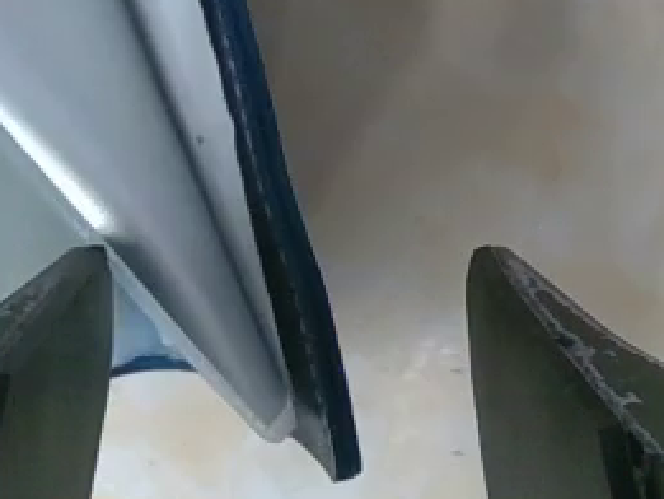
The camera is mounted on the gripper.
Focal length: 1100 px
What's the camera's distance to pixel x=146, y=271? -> Somewhere near 0.148 metres.
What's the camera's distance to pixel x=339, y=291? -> Somewhere near 0.192 metres.
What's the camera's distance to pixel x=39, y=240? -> Somewhere near 0.168 metres.
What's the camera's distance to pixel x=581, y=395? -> Somewhere near 0.095 metres.
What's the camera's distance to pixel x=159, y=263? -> Somewhere near 0.147 metres.
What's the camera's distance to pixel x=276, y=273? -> Somewhere near 0.145 metres.
